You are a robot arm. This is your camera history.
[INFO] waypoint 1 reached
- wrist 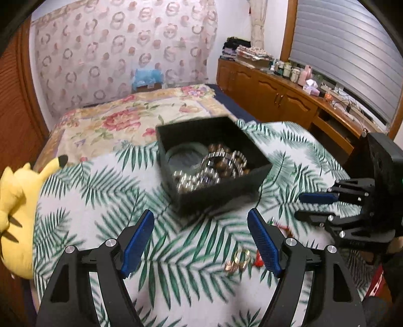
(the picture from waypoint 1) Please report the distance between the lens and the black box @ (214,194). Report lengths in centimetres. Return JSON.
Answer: {"result_cm": 17.7}
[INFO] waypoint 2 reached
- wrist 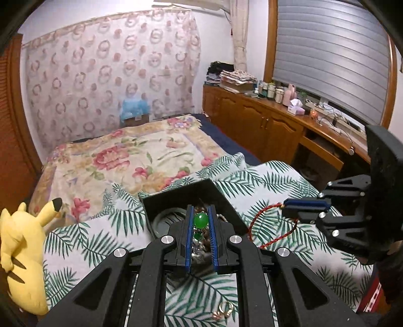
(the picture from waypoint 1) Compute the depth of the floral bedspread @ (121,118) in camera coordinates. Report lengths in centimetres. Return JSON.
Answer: {"result_cm": 88.1}
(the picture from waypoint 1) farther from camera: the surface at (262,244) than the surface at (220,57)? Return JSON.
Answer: {"result": false}
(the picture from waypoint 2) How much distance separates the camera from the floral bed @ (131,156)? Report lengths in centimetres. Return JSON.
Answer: {"result_cm": 91.4}
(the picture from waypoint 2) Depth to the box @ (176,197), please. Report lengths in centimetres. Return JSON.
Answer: {"result_cm": 26.8}
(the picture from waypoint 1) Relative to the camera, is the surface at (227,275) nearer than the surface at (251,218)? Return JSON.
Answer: {"result": false}
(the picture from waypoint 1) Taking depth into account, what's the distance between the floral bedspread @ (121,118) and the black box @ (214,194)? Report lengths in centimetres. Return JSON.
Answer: {"result_cm": 96.4}
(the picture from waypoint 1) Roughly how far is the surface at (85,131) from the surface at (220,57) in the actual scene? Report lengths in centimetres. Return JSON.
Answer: {"result_cm": 193.9}
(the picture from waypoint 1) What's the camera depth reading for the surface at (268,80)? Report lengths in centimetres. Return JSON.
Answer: {"result_cm": 121.4}
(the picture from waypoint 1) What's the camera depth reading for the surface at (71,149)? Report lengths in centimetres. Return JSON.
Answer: {"result_cm": 63.2}
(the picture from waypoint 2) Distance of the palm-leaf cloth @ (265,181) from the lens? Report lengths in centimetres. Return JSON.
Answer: {"result_cm": 37.0}
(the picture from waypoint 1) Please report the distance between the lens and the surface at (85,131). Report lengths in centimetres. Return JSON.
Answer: {"result_cm": 77.3}
